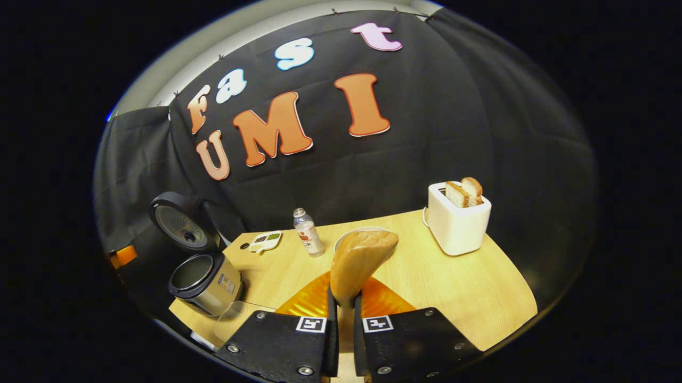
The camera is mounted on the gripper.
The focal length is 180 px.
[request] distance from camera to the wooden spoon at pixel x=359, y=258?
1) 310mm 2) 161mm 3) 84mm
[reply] 3
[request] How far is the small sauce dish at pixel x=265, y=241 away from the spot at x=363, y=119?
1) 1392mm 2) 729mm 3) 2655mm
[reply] 2
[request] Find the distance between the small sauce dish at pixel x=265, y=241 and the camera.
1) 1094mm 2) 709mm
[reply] 2
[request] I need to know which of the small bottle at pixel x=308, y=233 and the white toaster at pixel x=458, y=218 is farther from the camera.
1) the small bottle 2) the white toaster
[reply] 1
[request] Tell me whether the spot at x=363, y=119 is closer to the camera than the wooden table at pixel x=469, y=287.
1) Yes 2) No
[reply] 2
